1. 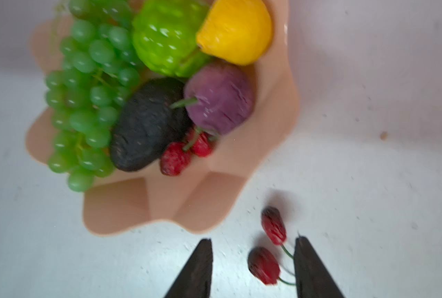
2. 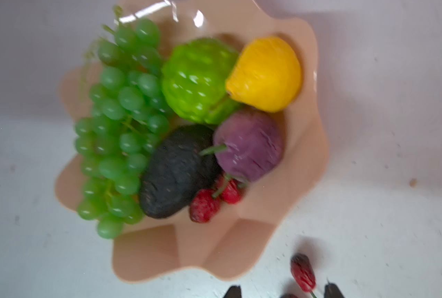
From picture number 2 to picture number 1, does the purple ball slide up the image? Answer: yes
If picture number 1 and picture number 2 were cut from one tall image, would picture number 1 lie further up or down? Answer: down
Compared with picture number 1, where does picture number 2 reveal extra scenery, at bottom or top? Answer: top
